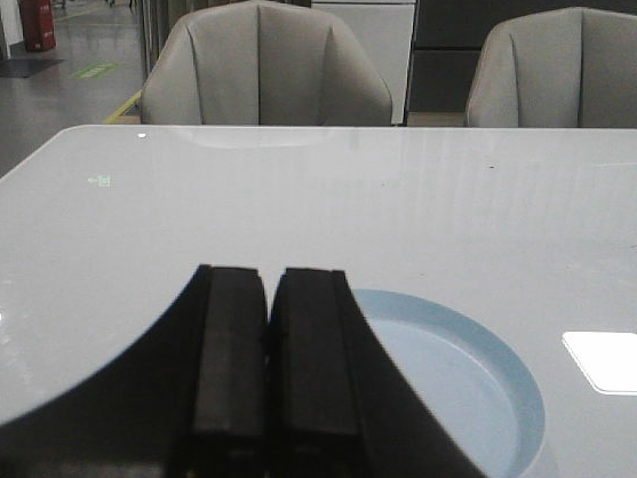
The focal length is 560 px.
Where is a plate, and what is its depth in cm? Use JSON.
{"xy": [467, 379], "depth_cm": 37.1}
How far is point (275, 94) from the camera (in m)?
1.157
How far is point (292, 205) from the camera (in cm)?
62.2
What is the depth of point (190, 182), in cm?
68.6
